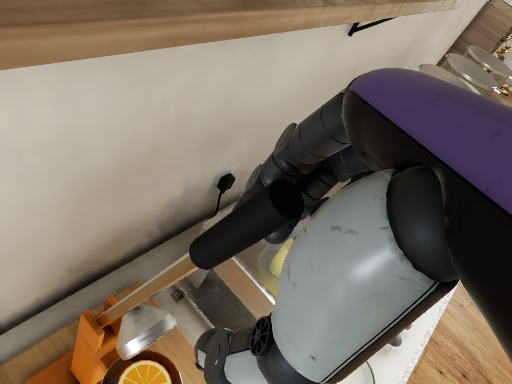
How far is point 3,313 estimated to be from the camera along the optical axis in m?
0.679

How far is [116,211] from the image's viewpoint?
707mm

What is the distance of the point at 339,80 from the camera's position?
1064 millimetres

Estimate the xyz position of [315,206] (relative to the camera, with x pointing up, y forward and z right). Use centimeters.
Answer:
(-1.2, 33.9, 5.1)

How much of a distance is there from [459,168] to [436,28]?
1.540m

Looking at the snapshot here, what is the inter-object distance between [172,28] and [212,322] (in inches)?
27.36

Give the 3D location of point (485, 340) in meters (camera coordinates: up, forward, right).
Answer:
(-0.911, 2.431, 1.408)

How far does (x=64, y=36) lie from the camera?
0.224 meters

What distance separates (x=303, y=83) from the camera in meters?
0.901

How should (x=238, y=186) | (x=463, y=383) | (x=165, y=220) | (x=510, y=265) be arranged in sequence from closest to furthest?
1. (x=510, y=265)
2. (x=165, y=220)
3. (x=238, y=186)
4. (x=463, y=383)

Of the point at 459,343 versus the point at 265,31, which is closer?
the point at 265,31

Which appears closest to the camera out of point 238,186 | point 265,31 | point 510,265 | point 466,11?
point 510,265

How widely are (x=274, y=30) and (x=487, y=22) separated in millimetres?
1766

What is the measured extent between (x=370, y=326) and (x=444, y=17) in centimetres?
154.1

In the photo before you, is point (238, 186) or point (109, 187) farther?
point (238, 186)

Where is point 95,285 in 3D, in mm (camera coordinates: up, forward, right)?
(-193, 819, -332)

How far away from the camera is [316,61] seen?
864mm

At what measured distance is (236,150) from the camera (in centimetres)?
90.1

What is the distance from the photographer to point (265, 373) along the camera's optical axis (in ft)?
0.535

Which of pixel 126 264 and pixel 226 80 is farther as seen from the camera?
pixel 126 264

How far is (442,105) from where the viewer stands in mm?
136

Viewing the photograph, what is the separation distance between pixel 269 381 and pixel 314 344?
3.4cm

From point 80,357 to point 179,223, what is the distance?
424 millimetres
